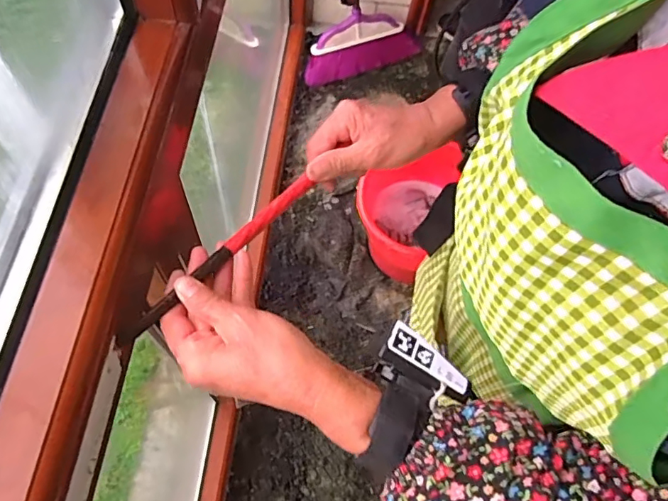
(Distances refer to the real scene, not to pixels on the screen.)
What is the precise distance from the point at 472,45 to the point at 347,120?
0.414 feet

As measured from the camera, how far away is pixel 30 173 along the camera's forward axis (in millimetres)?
322

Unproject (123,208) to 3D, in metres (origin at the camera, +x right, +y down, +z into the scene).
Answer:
(-0.139, -0.027, 0.331)

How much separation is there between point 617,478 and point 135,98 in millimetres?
384

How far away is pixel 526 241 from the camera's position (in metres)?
0.224

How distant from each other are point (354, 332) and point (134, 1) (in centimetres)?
99.4

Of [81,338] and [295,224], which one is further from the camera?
[295,224]

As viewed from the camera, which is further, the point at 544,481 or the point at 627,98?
the point at 544,481

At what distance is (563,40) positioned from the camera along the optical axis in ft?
0.868

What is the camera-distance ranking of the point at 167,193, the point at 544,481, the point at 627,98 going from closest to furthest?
the point at 627,98 → the point at 544,481 → the point at 167,193

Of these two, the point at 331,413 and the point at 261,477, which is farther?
the point at 261,477

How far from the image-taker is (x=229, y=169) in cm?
143.4

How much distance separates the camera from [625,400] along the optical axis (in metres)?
0.221

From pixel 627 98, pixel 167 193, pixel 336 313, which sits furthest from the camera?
pixel 336 313

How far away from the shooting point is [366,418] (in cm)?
30.5

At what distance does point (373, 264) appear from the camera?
1332 millimetres

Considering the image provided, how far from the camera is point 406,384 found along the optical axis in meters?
0.334

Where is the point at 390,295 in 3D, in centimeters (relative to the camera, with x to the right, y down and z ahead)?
(13.9, 11.2, 129.4)

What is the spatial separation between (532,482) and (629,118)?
198 millimetres

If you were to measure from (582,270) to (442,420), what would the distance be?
136mm

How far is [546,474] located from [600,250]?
149 millimetres

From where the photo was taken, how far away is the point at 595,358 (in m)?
0.227

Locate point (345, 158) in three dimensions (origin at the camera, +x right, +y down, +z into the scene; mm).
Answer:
(9, -74, 416)
